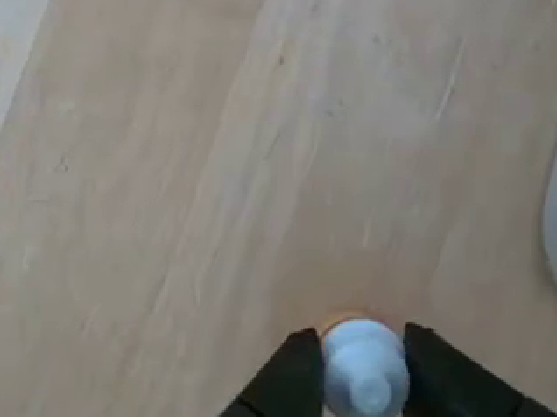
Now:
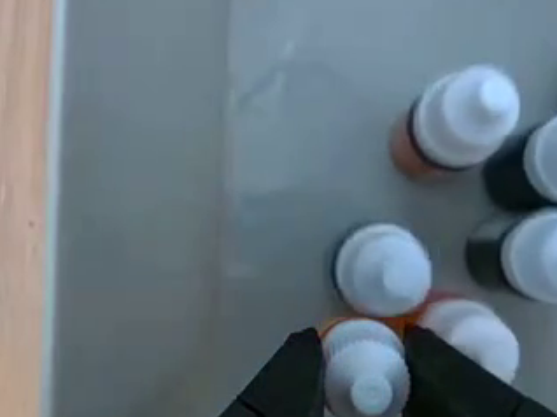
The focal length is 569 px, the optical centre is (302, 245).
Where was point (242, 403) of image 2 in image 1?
on the gripper
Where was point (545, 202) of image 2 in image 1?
out of view
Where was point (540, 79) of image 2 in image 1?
out of view
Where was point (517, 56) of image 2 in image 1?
out of view
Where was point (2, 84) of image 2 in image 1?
out of view
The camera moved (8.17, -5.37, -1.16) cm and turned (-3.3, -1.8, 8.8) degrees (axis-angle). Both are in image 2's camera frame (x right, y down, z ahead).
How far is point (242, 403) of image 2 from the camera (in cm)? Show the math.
Match in image 1: it moves with the camera, so can't triangulate
Depth by eye ≈ 7.5 cm
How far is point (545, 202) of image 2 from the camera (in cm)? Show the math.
Match in image 1: out of view, so can't triangulate
Depth by eye ≈ 13.4 cm
